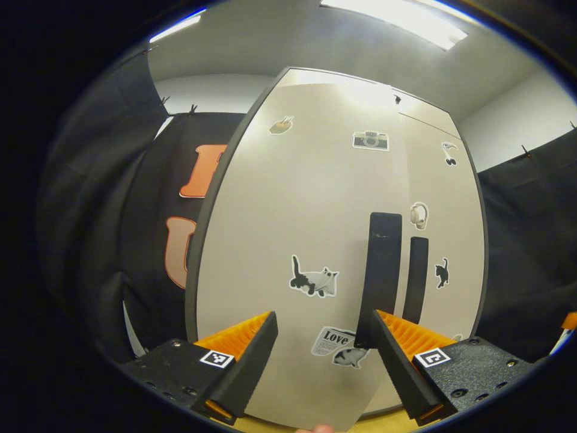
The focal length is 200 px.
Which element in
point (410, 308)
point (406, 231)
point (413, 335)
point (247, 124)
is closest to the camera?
point (413, 335)

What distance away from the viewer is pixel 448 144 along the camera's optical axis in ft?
0.968

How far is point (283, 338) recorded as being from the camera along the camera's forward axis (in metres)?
0.195

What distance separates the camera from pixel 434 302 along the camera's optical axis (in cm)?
20.3

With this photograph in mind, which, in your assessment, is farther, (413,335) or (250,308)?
(250,308)

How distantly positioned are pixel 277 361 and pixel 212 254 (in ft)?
0.589

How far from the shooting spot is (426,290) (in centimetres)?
21.1

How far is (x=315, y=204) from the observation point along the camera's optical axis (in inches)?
9.63

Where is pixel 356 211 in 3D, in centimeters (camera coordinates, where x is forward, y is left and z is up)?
(24.1, -8.9, 0.7)

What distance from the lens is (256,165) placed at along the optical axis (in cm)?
26.3

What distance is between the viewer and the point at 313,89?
33.6 centimetres

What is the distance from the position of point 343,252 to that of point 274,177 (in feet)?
0.472

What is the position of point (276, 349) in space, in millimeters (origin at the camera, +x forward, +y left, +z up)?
(190, 26, -191)

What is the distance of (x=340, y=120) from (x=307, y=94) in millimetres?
113

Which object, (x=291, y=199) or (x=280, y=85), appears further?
(x=280, y=85)

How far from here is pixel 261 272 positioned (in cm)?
22.1

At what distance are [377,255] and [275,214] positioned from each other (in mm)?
134

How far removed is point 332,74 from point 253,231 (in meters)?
0.492

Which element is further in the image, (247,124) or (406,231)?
(247,124)

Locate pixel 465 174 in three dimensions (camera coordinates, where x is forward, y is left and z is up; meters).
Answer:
(0.269, -0.368, 0.107)

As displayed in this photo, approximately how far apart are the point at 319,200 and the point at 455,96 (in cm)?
222.0

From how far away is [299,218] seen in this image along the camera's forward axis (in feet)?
0.786

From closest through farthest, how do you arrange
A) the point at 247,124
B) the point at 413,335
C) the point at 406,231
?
the point at 413,335, the point at 406,231, the point at 247,124
